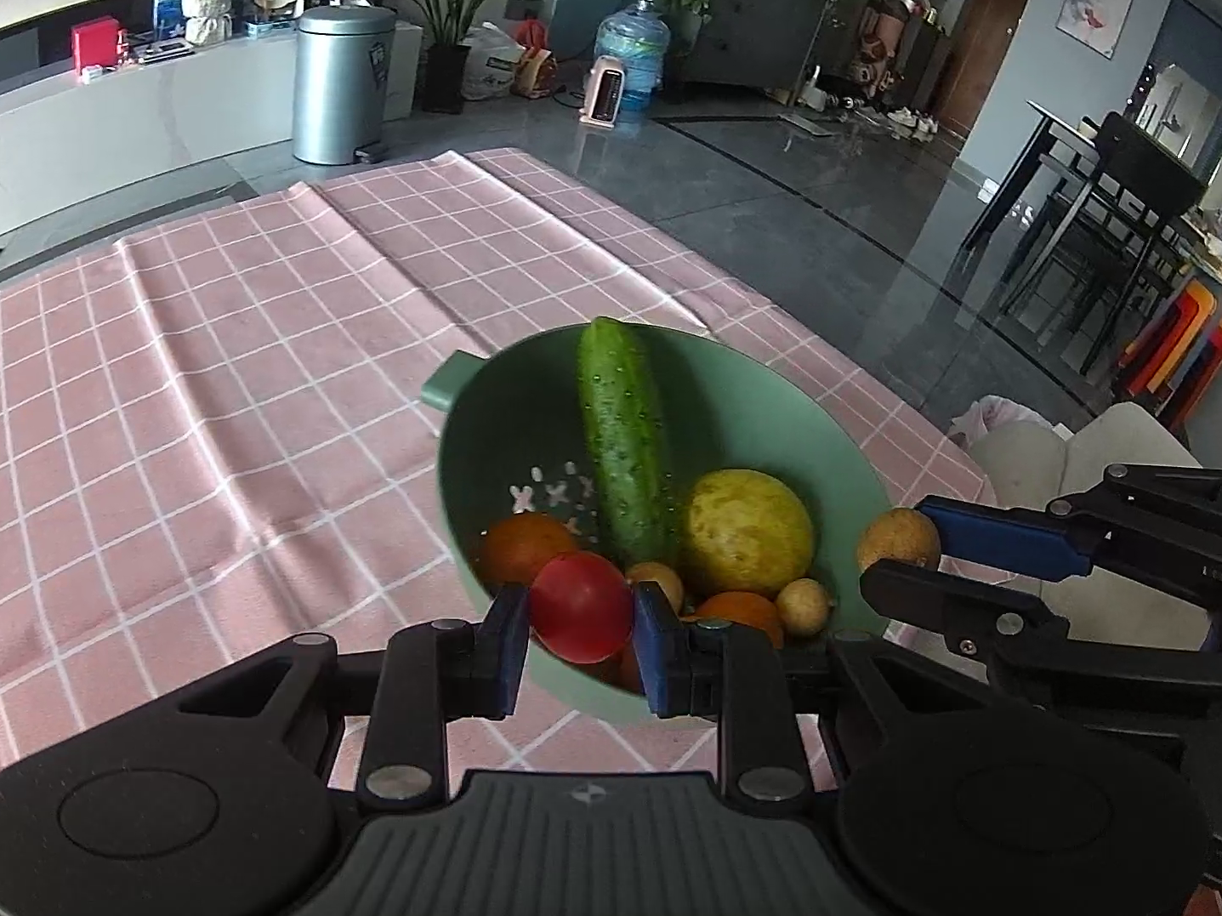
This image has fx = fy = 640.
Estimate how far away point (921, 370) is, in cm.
138.3
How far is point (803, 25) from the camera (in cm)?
272.9
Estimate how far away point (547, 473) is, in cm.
33.0
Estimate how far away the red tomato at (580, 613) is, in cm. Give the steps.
Real span ~ 2.8 cm
Endpoints: (577, 552), (584, 664)
Span in the image = sqrt((584 - 577)**2 + (664 - 552)**2) = 112 px
Depth = focal length * real span / span in the image = 640 * 2.8 / 112 = 16.0 cm
